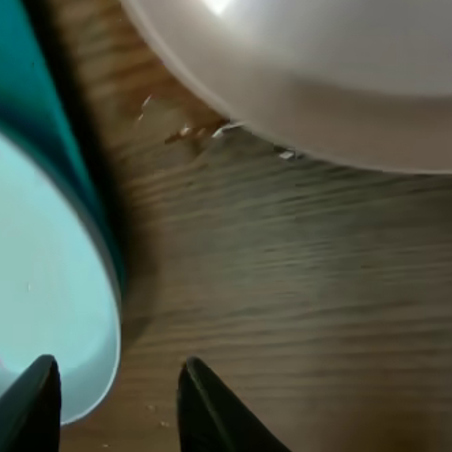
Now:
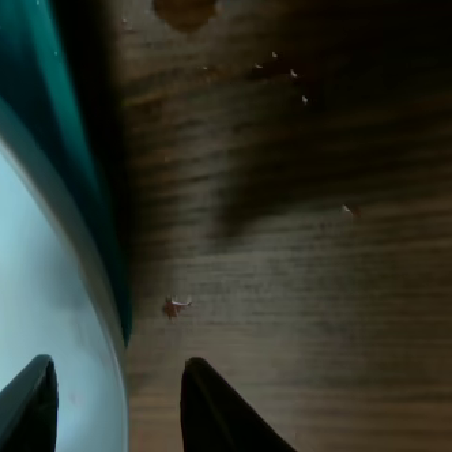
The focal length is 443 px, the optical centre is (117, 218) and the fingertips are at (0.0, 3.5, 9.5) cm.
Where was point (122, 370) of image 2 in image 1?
[119, 319]
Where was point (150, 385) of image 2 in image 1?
[148, 332]
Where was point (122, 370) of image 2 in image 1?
[119, 319]
